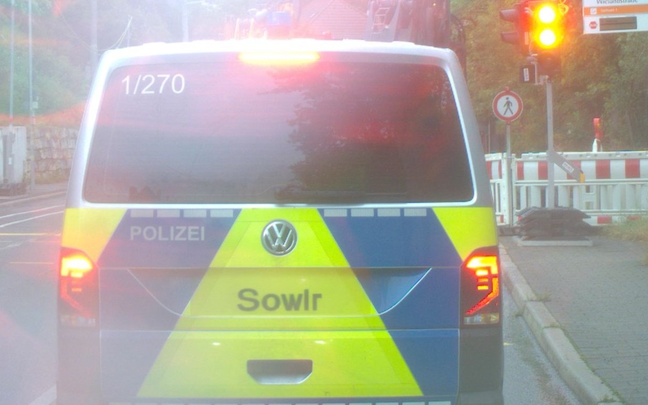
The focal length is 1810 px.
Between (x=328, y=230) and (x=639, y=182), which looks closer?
(x=328, y=230)

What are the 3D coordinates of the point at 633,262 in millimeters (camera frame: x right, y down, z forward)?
(3339, 644, 19621)

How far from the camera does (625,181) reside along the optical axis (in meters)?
24.0

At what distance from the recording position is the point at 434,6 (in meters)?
56.7

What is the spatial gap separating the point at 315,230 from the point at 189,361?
2.31 ft

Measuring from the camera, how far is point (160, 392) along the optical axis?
7.02 meters

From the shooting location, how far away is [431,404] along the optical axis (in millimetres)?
7036

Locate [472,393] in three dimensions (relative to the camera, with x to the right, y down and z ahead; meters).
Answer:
(0.57, 0.73, 7.01)

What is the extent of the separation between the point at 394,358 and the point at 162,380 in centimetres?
90

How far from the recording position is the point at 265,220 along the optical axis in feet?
22.9

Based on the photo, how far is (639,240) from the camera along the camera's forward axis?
75.9ft

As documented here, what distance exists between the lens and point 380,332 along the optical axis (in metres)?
7.00

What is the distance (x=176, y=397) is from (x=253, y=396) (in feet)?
0.98

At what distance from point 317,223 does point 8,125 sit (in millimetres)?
42149

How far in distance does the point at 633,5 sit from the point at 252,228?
42.0ft

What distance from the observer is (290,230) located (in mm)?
6969

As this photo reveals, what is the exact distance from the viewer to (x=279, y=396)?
697 cm

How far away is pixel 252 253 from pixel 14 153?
4258 cm

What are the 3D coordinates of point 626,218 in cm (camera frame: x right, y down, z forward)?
(399, 20, 2399)
